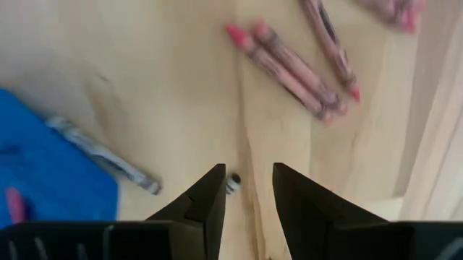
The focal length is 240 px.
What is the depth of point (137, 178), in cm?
16.1
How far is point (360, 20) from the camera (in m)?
0.138
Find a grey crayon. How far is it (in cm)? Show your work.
Pixel: (105, 155)
Edges: (48, 119), (158, 192)
Apparent size = √((158 − 48)² + (192 − 119)²) = 132 px
Real size ≈ 8.2 cm
Depth = focal length × real size ÷ apparent size = 240 × 8.2 ÷ 132 = 14.9 cm
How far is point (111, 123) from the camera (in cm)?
14.6
